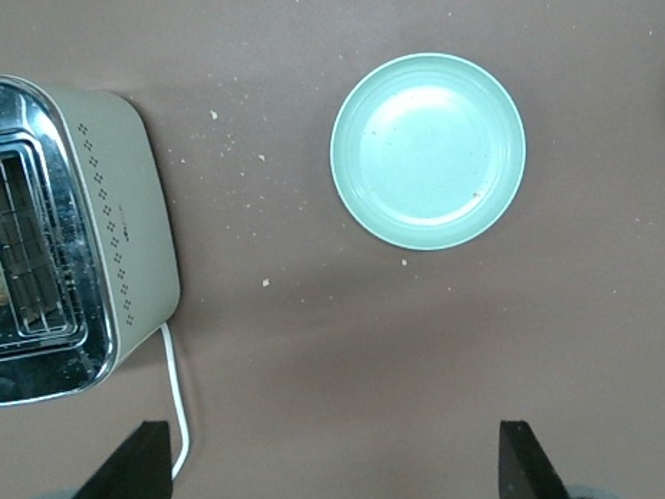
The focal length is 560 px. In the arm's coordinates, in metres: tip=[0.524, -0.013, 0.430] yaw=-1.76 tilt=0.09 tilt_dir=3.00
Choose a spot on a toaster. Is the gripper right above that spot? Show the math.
Toaster: pixel (49, 161)
Where the gripper would land: (360, 207)
Error right in the image ≈ -0.223 m
Error up in the image ≈ 0.067 m
Image right, in the arm's axes = (cos(yaw), sin(yaw)) = (cos(-1.76), sin(-1.76)) = (-0.188, -0.982)
Image up, in the arm's axes = (-sin(yaw), cos(yaw)) = (0.982, -0.188)
Move = error right × image right + error up × image up = -0.223 × (-0.188, -0.982) + 0.067 × (0.982, -0.188) = (0.108, 0.206) m
Target = tip + move = (0.524, -0.013) + (0.108, 0.206) = (0.632, 0.193) m
Distance to move = √(0.108² + 0.206²) = 0.233 m
Lined up (within 0.02 m)? 0.233 ≥ 0.02, so no
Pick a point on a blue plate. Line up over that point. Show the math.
Blue plate: pixel (427, 147)
Where the gripper would land: (360, 207)
Error right in the image ≈ 0.072 m
Error up in the image ≈ 0.061 m
Image right, in the arm's axes = (cos(yaw), sin(yaw)) = (cos(-1.76), sin(-1.76)) = (-0.188, -0.982)
Image up, in the arm's axes = (-sin(yaw), cos(yaw)) = (0.982, -0.188)
Move = error right × image right + error up × image up = 0.072 × (-0.188, -0.982) + 0.061 × (0.982, -0.188) = (0.046, -0.082) m
Target = tip + move = (0.524, -0.013) + (0.046, -0.082) = (0.570, -0.095) m
Distance to move = √(0.046² + (-0.082)²) = 0.094 m
Lined up already (within 0.02 m)? 0.094 ≥ 0.02, so no
